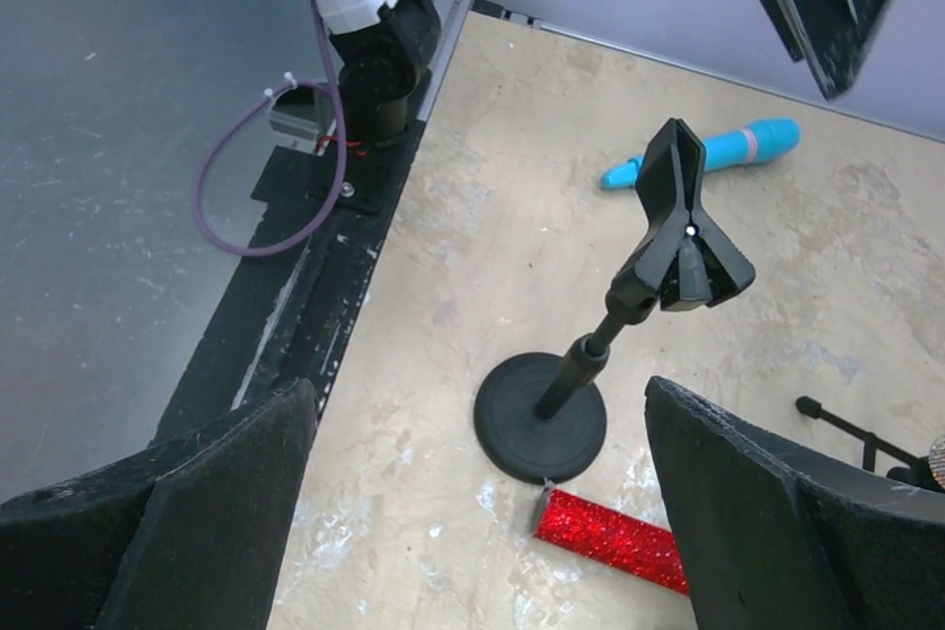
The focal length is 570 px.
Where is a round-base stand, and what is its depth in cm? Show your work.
Position in the image: (540, 449)
Edges: (487, 378), (591, 463)
Size in the image = sqrt((591 - 487)^2 + (463 - 378)^2) = 134 px
Physical size: about 10.7 cm
Depth = focal length * physical size / size in the image = 570 * 10.7 / 134 = 45.5 cm
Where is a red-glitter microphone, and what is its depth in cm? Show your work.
Position in the image: (578, 525)
Edges: (606, 564), (625, 514)
Size in the image = sqrt((625 - 606)^2 + (564 - 514)^2) = 53 px
Physical size: about 3.8 cm
Depth = focal length * physical size / size in the image = 570 * 3.8 / 53 = 40.9 cm
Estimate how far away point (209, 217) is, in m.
0.50
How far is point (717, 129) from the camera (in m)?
0.65
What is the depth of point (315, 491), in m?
0.42
